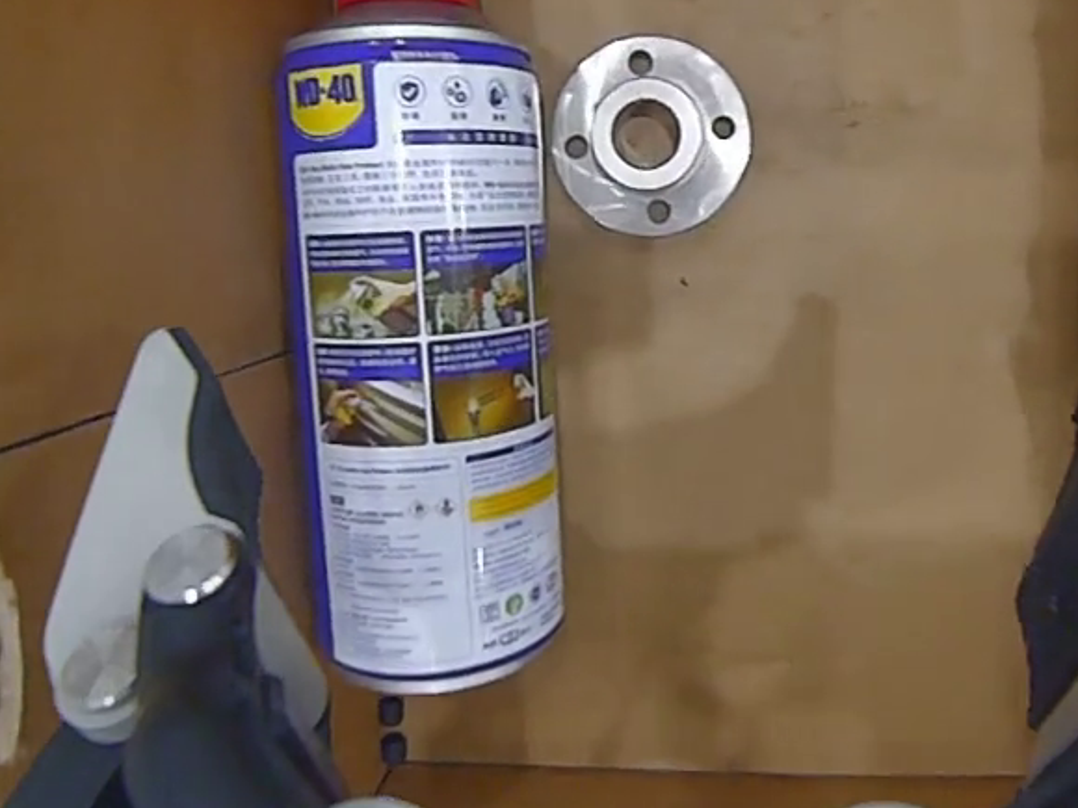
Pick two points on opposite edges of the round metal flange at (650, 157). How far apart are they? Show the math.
Actual size ≈ 5.6 cm
Opposite edges: (650, 36), (650, 234)
Apparent size = 234 - 36 = 198 px
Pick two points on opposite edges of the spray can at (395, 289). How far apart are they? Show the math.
Actual size ≈ 5.9 cm
Opposite edges: (291, 295), (542, 281)
Apparent size = sqrt((542 - 291)^2 + (295 - 281)^2) = 251 px
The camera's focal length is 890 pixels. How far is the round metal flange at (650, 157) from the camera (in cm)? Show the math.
Depth = focal length * actual size / apparent size = 890 * 5.6 / 198 = 25.2 cm
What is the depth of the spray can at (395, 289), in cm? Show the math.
Depth = focal length * actual size / apparent size = 890 * 5.9 / 251 = 20.9 cm
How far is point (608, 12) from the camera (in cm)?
25.5
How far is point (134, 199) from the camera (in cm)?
16.7
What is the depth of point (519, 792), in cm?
26.9
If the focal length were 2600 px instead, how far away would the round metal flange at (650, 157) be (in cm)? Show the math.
Depth = focal length * actual size / apparent size = 2600 * 5.6 / 198 = 73.5 cm
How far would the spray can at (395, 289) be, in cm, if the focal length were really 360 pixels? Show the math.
Depth = focal length * actual size / apparent size = 360 * 5.9 / 251 = 8.5 cm
